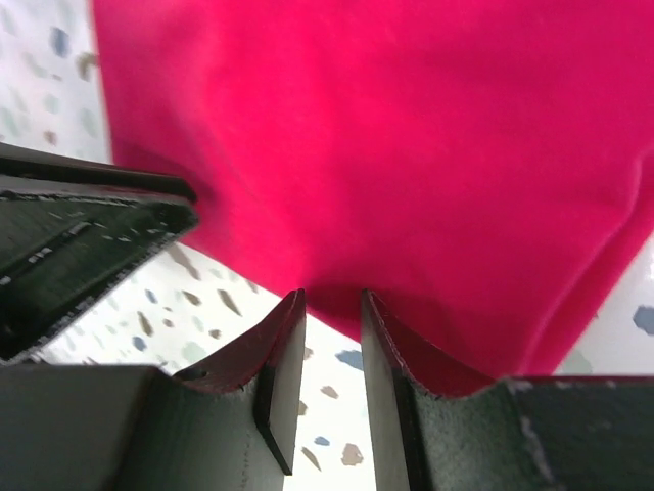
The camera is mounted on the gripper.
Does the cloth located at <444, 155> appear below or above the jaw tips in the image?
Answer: above
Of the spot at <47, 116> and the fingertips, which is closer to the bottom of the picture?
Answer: the fingertips
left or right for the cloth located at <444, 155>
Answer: right
